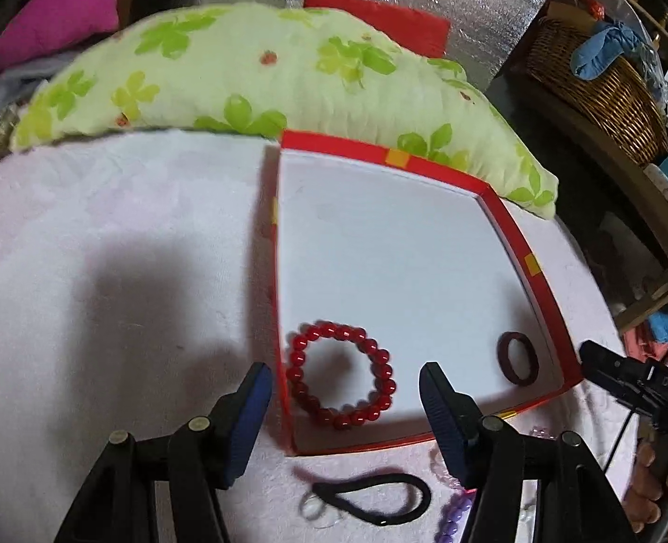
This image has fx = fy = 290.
The real-world distance between point [124, 354] and point [409, 91] is approximately 14.4 inches.
In this image, the depth of point [409, 91] is roughly 11.3 inches.
The distance from the camera to point [463, 190] comes out to 13.0 inches.
In camera coordinates, point [467, 171] has a depth of 13.8 inches.
